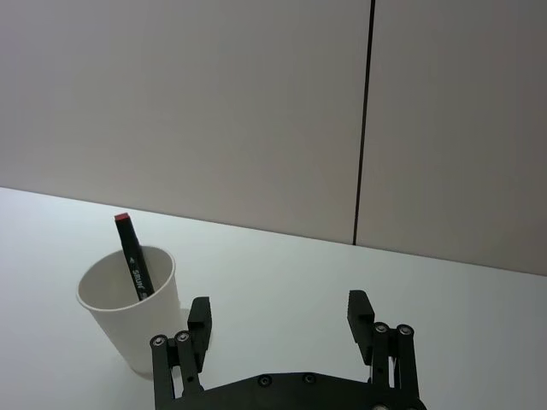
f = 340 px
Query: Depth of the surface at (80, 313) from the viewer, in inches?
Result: 17.1in.
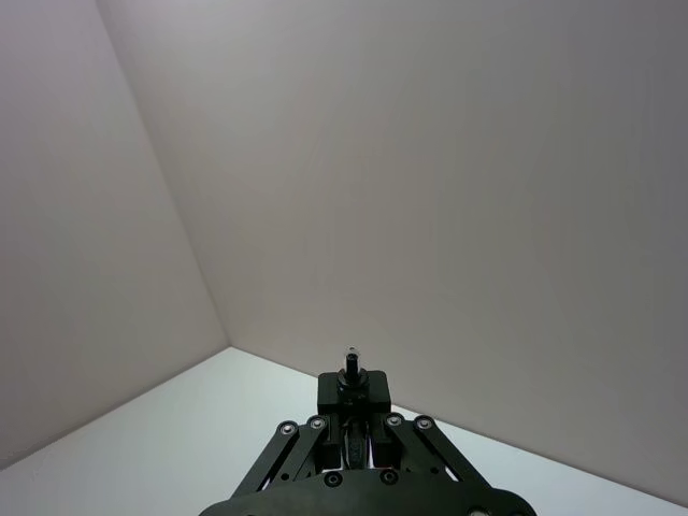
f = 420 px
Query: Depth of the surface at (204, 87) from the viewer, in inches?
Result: 24.8in.
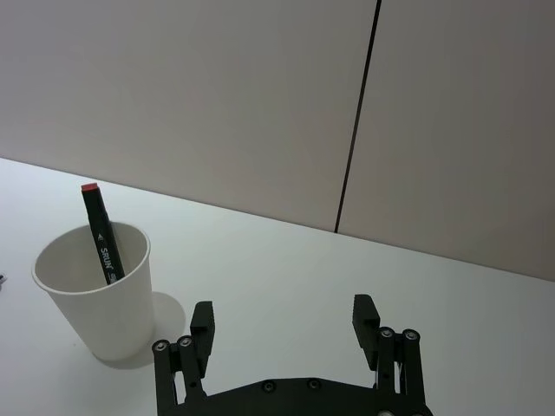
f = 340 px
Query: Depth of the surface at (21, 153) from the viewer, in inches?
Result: 24.0in.
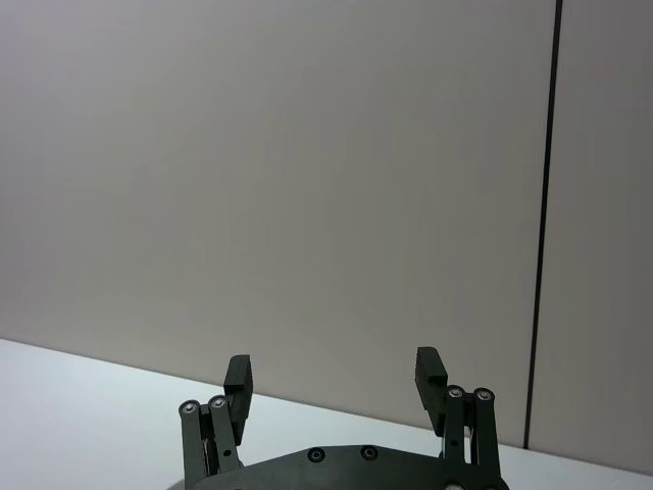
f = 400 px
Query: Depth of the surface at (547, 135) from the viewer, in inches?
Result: 12.3in.
